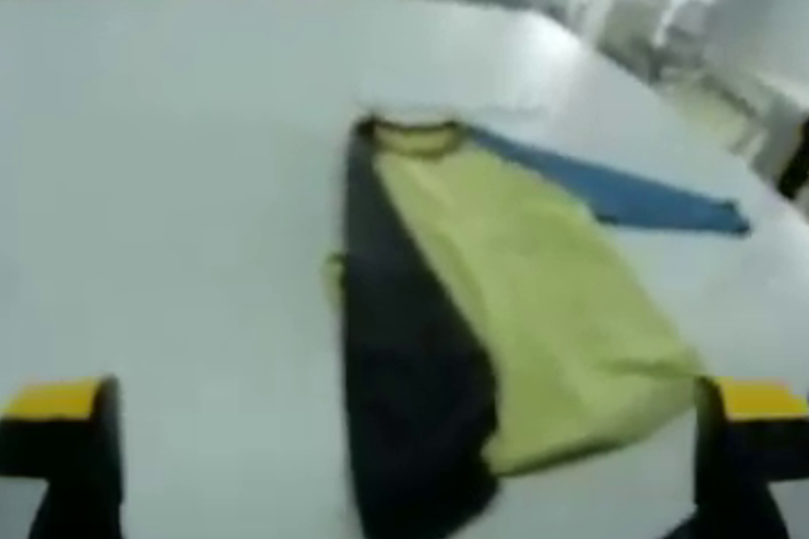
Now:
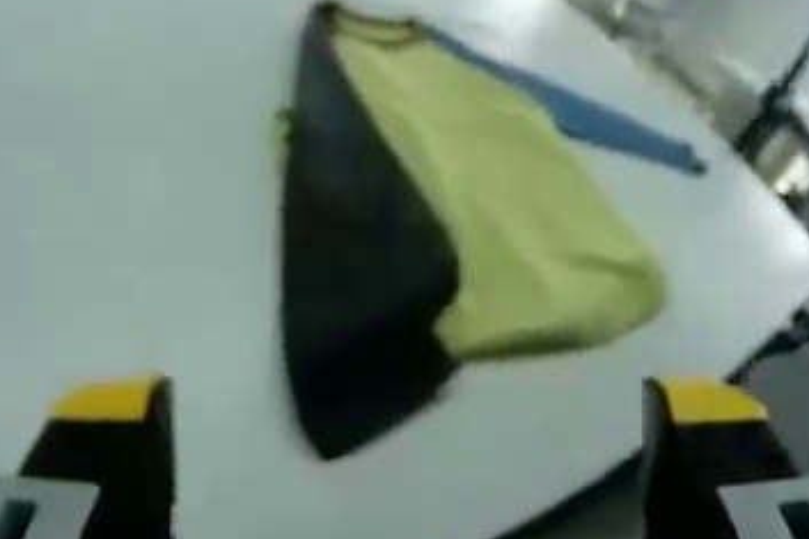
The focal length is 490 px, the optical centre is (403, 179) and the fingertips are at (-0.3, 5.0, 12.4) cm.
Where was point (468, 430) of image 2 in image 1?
[514, 534]
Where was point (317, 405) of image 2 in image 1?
[379, 525]
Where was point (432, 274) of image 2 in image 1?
[475, 401]
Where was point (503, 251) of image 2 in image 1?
[540, 368]
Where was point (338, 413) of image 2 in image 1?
[397, 532]
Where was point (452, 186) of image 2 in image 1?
[493, 308]
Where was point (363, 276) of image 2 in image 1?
[414, 414]
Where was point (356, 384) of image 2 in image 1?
[412, 506]
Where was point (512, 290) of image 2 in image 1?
[549, 406]
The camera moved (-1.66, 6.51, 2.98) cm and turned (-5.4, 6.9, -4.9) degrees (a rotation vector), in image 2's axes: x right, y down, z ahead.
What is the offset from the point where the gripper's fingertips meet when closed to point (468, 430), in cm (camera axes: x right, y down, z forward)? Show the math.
Match in image 1: (514, 534)
Lens distortion: too large to triangulate
Estimated depth ≈ 22.5 cm
Right of the camera ≈ 3.3 cm
Down from the camera ≈ 12.8 cm
Offset = (right, down, depth) - fingertips = (3.3, 12.8, 22.5) - (-0.3, 5.0, 12.4) = (3.6, 7.8, 10.1) cm
Is that point where the fingertips would close? no
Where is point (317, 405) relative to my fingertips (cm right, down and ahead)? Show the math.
Match in image 1: (379, 525)
Lens distortion: too large to triangulate
Estimated depth ≈ 19.8 cm
Right of the camera ≈ -3.8 cm
Down from the camera ≈ 10.0 cm
Offset = (right, down, depth) - fingertips = (-3.8, 10.0, 19.8) - (-0.3, 5.0, 12.4) = (-3.5, 5.0, 7.4) cm
Is that point where the fingertips would close? no
